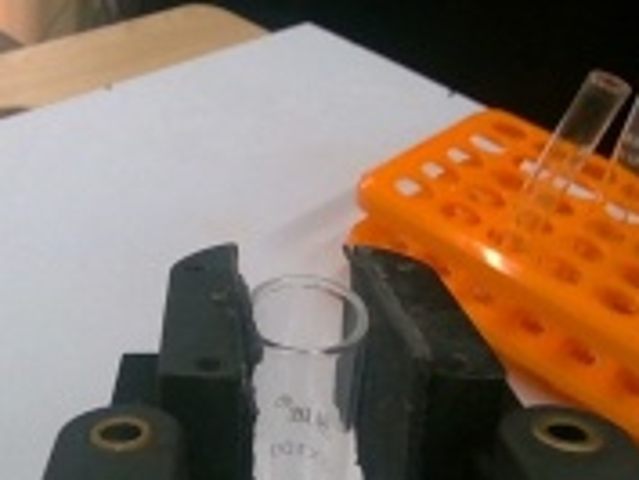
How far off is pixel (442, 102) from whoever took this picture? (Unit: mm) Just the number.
532
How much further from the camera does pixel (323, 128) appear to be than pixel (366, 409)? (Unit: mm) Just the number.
374
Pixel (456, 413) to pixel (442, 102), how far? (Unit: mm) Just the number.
467
